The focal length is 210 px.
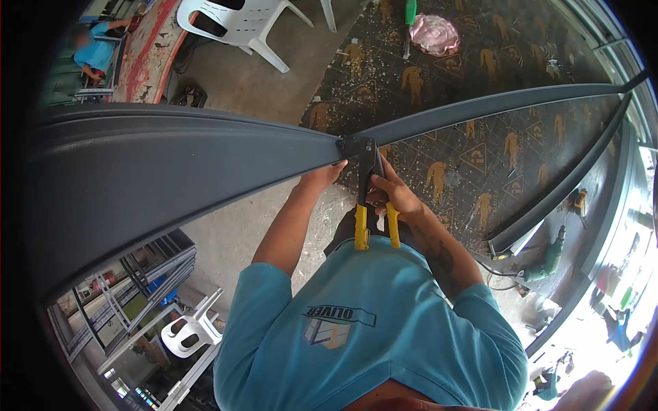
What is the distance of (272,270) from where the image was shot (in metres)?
0.309

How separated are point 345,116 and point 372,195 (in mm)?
208

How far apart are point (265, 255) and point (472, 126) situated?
55.4cm

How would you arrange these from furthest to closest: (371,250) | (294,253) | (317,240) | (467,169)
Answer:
1. (317,240)
2. (467,169)
3. (371,250)
4. (294,253)

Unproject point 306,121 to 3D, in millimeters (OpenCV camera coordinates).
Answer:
(-107, -208, 510)

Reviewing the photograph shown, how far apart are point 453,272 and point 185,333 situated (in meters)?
2.347

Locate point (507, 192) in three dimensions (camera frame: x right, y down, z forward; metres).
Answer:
(0.452, -0.027, 0.476)

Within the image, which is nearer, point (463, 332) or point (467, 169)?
point (463, 332)

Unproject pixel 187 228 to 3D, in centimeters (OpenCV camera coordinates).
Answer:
(-156.5, 26.2, 161.6)

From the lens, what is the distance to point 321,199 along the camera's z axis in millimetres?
1359

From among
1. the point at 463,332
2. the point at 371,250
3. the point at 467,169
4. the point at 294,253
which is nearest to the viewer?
the point at 463,332

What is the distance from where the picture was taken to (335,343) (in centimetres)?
18.7

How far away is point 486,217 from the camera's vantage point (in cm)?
49.8

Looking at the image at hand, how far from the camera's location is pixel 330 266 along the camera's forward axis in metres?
0.433

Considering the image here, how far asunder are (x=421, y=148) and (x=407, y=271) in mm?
299

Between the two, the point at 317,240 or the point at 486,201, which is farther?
the point at 317,240

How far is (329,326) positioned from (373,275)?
0.133m

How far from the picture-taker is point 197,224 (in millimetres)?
1577

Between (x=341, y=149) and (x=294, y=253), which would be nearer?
(x=294, y=253)

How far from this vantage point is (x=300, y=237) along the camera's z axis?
0.392m

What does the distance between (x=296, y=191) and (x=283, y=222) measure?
9.8 centimetres

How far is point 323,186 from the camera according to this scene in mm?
461

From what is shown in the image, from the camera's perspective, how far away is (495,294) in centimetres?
131.1
